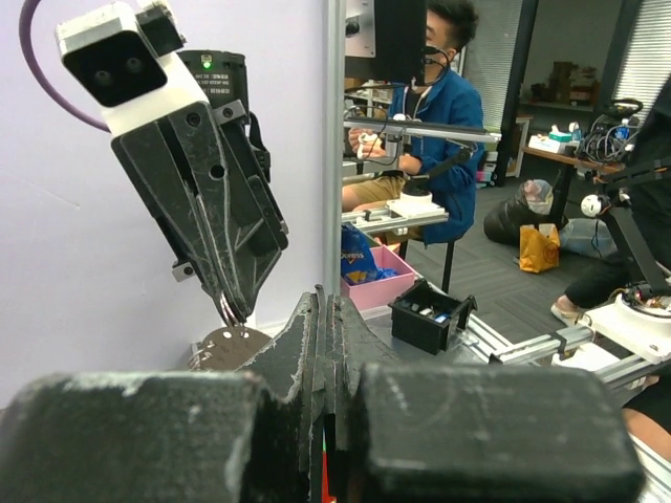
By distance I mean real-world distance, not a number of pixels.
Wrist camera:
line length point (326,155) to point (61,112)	41.7 cm
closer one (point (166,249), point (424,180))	point (166,249)
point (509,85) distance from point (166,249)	460.7 cm
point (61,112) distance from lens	58.2 cm
